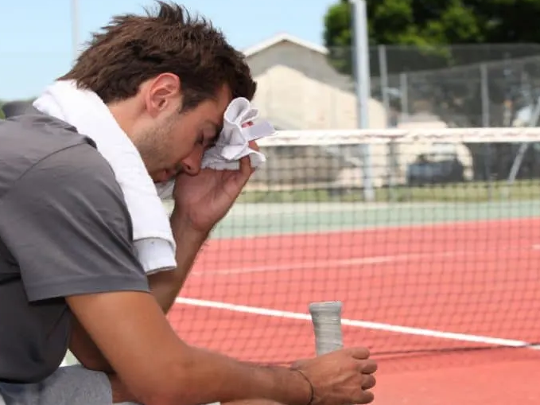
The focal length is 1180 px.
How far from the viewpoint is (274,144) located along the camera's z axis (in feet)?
21.7

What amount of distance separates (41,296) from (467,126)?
2083cm

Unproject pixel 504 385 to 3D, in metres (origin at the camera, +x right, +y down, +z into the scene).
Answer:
(1.06, 0.83, 5.36)

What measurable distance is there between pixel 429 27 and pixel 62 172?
3557cm

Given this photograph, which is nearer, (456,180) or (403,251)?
(403,251)

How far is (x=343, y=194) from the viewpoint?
68.0 ft

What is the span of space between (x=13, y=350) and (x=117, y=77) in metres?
0.66

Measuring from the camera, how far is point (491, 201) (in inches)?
791

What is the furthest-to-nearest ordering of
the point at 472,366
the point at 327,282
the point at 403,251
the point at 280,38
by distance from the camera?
1. the point at 280,38
2. the point at 403,251
3. the point at 327,282
4. the point at 472,366

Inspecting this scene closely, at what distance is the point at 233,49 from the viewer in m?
2.78

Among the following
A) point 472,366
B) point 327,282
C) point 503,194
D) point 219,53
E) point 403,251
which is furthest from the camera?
point 503,194

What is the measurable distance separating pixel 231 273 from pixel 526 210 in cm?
875

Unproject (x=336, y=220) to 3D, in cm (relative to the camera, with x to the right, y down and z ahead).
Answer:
(100, 28, 1789)

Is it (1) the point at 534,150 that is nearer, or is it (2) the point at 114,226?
(2) the point at 114,226

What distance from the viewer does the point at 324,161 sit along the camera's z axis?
71.7 feet

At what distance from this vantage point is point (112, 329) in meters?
2.27

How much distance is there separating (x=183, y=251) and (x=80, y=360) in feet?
1.57

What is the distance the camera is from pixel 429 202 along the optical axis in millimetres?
20568

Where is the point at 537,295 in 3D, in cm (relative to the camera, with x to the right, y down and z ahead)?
(200, 70, 886)

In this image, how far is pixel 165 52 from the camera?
8.66ft

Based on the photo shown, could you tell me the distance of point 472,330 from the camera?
7.21 m

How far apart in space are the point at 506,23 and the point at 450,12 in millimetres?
1961

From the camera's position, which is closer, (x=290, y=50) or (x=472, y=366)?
(x=472, y=366)
